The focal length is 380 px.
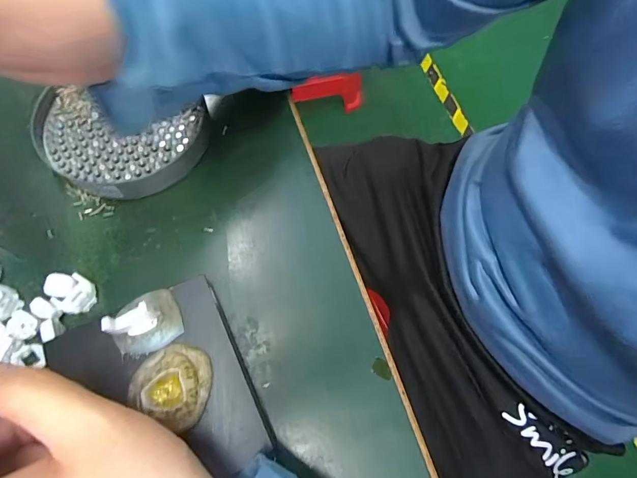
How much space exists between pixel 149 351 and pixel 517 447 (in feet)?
1.16

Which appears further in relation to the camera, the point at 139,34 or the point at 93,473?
the point at 139,34

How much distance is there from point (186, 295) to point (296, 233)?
25.8cm

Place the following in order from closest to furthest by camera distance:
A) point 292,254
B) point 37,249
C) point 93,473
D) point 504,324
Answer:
1. point 93,473
2. point 37,249
3. point 504,324
4. point 292,254

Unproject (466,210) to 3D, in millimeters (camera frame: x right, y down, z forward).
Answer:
(149, -29, 385)

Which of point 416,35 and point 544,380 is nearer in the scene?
point 416,35

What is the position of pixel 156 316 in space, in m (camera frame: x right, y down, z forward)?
(-0.086, 0.041, 0.203)

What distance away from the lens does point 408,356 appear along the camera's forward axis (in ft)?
1.38

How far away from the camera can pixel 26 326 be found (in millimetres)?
220

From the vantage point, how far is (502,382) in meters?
0.39

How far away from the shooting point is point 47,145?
0.864 feet

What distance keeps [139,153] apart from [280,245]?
0.22 m

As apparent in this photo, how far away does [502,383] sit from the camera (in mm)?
386

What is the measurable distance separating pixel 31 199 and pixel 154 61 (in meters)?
0.15

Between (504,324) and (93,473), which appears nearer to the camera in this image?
(93,473)

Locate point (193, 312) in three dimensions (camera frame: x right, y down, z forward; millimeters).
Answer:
(-72, 42, 218)

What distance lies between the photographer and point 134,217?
259 mm

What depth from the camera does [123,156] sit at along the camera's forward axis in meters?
0.26

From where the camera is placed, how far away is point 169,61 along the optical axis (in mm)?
189

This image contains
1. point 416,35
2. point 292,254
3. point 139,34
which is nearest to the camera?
point 139,34

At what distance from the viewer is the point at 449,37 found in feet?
1.01

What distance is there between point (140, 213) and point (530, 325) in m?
0.32
